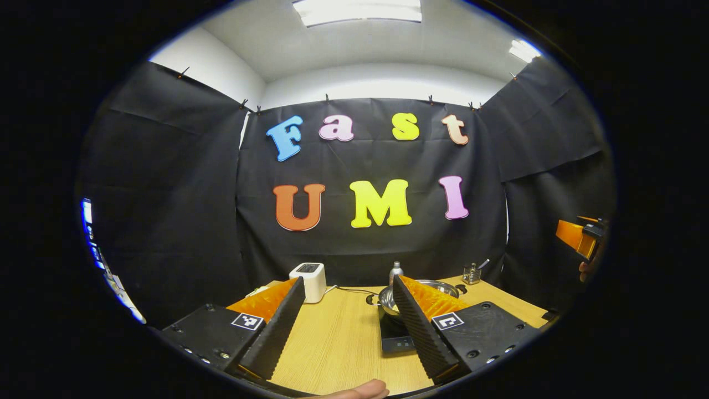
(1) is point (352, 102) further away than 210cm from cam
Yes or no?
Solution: no
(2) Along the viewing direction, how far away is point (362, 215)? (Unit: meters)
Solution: 0.967m
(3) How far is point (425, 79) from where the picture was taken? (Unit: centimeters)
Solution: 125.7cm
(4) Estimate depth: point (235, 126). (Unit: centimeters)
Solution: 87.6cm
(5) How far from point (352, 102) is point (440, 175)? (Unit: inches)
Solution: 32.6in
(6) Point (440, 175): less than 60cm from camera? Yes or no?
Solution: no
